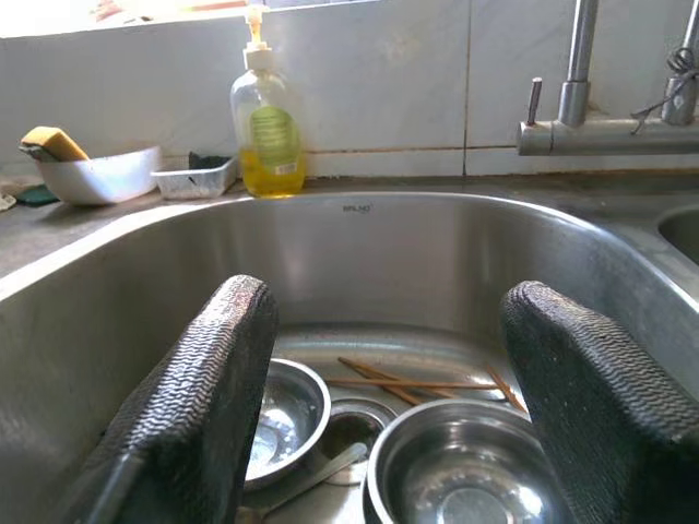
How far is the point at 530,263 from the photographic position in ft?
1.384

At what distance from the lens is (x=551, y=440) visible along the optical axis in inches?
3.17

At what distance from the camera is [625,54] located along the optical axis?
44.0 cm

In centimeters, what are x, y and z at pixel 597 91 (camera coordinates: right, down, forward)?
(25.9, -17.4, 46.0)

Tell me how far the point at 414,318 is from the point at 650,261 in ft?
0.902

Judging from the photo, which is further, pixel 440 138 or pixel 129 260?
pixel 440 138

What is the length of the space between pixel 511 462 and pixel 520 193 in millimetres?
254

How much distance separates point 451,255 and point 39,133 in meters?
0.467

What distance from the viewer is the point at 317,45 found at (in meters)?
0.491

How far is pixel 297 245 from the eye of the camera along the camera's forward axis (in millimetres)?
518

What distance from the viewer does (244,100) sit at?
0.469 metres

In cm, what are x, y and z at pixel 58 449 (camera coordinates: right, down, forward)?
(-22.4, 14.7, 33.7)

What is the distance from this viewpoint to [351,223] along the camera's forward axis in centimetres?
50.4

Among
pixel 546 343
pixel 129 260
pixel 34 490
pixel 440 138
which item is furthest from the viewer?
pixel 440 138

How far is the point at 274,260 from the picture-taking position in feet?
1.709

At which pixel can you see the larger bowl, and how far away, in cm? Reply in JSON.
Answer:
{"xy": [465, 480], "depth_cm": 37.5}

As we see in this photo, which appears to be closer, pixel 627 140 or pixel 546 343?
pixel 546 343

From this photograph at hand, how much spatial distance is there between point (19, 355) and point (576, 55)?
0.486 metres
